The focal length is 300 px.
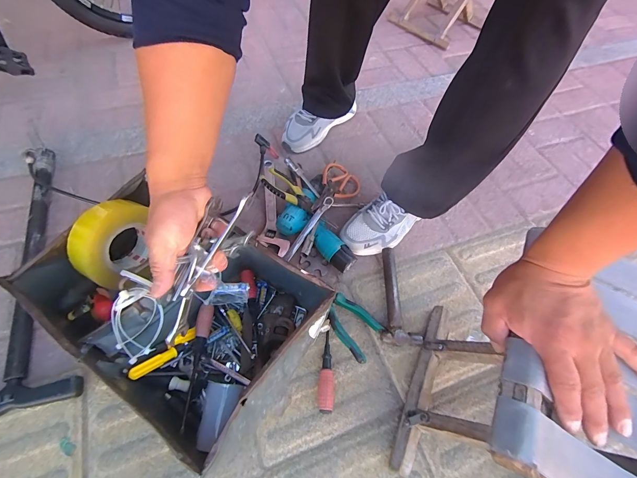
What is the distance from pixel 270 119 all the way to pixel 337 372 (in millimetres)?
701

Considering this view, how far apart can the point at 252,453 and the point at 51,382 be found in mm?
351

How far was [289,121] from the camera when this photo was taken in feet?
2.713

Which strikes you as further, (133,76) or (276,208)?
(133,76)

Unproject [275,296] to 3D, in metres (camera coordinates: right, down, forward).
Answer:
(-0.081, 0.108, 0.571)

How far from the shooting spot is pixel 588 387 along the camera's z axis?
292 mm

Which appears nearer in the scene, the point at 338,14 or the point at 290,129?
the point at 338,14

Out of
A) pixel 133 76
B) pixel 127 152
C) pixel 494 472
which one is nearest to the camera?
pixel 494 472

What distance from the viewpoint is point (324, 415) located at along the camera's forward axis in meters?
0.503

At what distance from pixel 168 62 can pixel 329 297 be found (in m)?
0.335

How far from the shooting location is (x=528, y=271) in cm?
33.4

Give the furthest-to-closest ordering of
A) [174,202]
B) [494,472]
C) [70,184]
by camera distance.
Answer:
[70,184] → [494,472] → [174,202]

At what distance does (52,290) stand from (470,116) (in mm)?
708

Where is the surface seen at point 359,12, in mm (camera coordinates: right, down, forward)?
(77, -438, 597)

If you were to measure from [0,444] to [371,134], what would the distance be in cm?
99.6

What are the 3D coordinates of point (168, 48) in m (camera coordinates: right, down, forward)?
(-0.145, -0.185, 0.290)

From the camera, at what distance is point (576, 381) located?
28.8 cm

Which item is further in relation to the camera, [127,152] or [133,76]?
[133,76]

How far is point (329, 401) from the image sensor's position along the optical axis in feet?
1.627

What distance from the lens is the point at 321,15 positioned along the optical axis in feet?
2.018

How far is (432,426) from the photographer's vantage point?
46.4 cm

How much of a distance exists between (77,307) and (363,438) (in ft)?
1.751

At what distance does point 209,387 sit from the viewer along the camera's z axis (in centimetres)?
44.6
